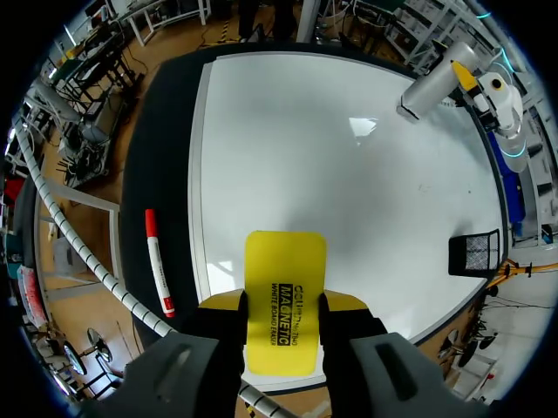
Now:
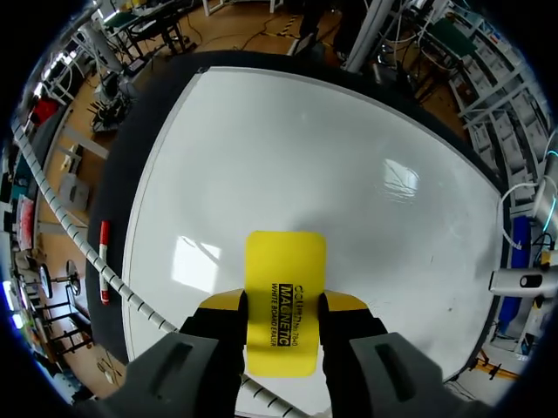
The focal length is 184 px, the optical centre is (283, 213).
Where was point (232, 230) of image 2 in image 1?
[309, 154]
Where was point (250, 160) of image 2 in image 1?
[297, 106]
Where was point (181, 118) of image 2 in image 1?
[214, 93]
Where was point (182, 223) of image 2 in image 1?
[260, 163]
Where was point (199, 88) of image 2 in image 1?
[217, 71]
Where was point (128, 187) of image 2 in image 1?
[174, 162]
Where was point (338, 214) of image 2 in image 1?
[371, 129]
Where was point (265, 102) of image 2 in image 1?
[283, 70]
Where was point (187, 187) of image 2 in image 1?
[252, 135]
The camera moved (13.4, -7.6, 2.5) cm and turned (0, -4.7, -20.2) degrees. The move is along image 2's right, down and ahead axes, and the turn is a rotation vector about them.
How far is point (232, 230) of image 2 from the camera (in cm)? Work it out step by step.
In image 1: (309, 154)
Lens distortion: small
Without the rotation = (309, 154) rotated by (0, 4.7, 20.2) degrees = (344, 168)
Disparity in x = 344 - 232 = 112 px
Pixels from centre = 344 - 283 = 61 px
Depth = (focal length · move right - pixels from centre · move ahead) / disparity = (184 · 13.4 - 61 · 2.5) / 112 = (2465.6 - 152.5) / 112 = 2313.1 / 112 = 20.7 cm
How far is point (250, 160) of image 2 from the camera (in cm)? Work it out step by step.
In image 1: (297, 106)
Lens distortion: too large to triangulate
Estimated depth ≈ 21.3 cm
